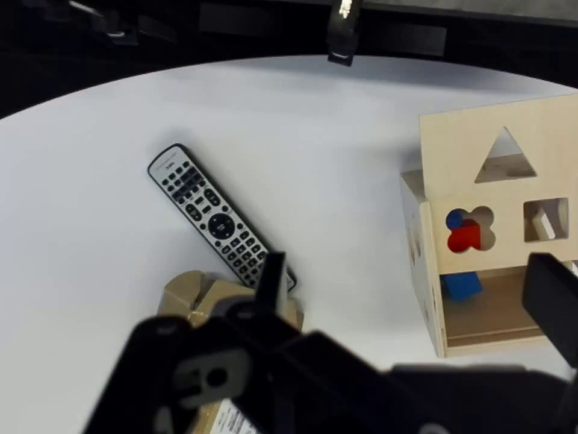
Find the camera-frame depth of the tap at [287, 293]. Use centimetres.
Can't see any tap
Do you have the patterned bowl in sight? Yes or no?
No
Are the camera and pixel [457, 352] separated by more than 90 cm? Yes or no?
No
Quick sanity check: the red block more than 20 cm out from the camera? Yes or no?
Yes
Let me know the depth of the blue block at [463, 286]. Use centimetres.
41.8 cm
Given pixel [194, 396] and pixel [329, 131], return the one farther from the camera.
Pixel [329, 131]
